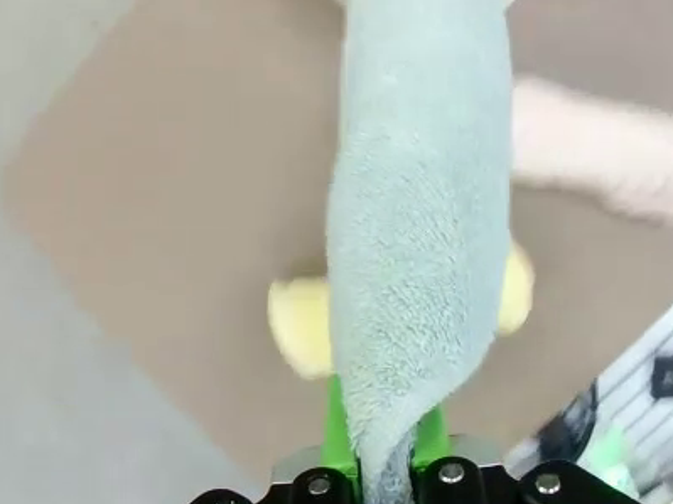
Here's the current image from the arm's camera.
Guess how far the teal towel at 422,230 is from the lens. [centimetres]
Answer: Roughly 13.9 cm.
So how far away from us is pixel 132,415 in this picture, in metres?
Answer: Roughly 1.630 m.
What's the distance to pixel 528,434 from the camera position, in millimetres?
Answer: Roughly 572 mm.
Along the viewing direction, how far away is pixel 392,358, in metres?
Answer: Roughly 0.129 m.
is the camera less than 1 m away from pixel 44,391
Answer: Nope.
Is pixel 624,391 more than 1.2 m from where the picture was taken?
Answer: Nope.
